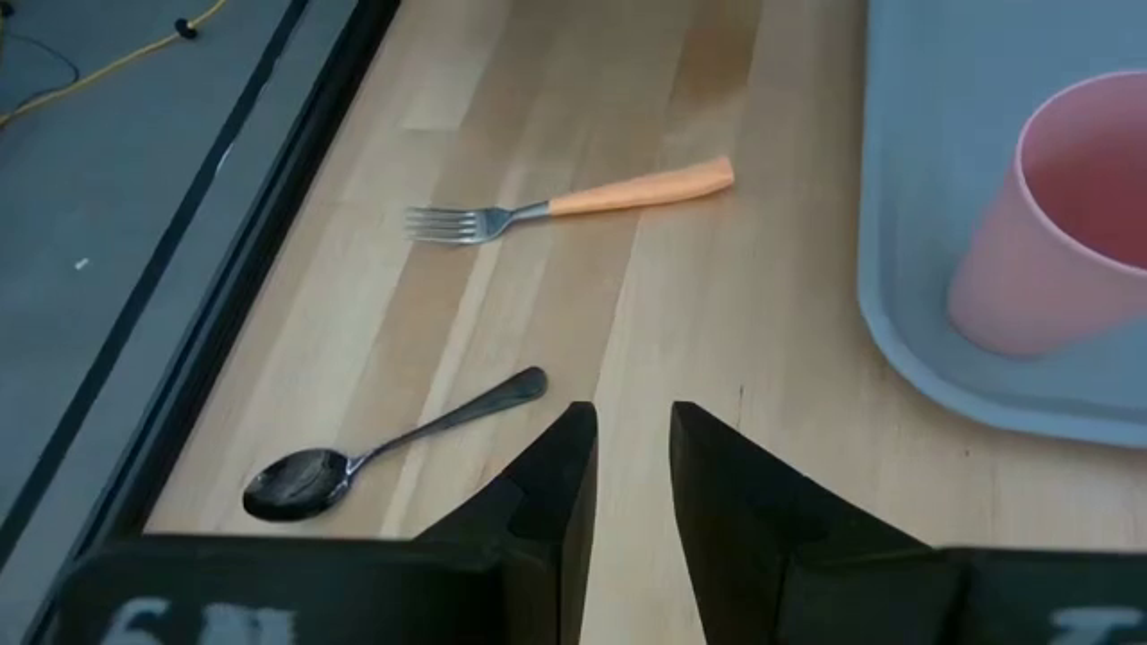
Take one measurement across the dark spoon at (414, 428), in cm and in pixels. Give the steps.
True span ≈ 17.1 cm
Edge pixels: (248, 512), (537, 367)
Span in pixels = √((537 − 248)² + (512 − 367)²) = 323 px
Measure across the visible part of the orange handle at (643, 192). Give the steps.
True span ≈ 11.1 cm
Edge pixels: (552, 214), (732, 171)
Span in pixels = √((732 − 552)² + (214 − 171)²) = 185 px
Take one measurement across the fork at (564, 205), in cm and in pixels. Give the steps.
True span ≈ 21.2 cm
Edge pixels: (408, 231), (734, 178)
Span in pixels = √((734 − 408)² + (231 − 178)²) = 330 px
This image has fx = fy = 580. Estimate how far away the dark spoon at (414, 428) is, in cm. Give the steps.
Distance = focal length × true span / span in pixels = 580 × 17.1 / 323 = 30.7 cm
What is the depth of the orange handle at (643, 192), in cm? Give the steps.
Distance = focal length × true span / span in pixels = 580 × 11.1 / 185 = 34.8 cm
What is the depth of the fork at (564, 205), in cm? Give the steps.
Distance = focal length × true span / span in pixels = 580 × 21.2 / 330 = 37.3 cm
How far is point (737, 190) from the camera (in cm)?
35.1
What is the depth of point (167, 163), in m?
2.174
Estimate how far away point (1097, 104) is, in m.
0.211
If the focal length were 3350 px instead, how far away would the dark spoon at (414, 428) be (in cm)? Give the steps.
Distance = focal length × true span / span in pixels = 3350 × 17.1 / 323 = 177.4 cm
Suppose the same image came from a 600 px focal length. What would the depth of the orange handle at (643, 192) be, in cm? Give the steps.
Distance = focal length × true span / span in pixels = 600 × 11.1 / 185 = 36.0 cm
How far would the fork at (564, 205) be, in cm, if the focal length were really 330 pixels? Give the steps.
Distance = focal length × true span / span in pixels = 330 × 21.2 / 330 = 21.2 cm
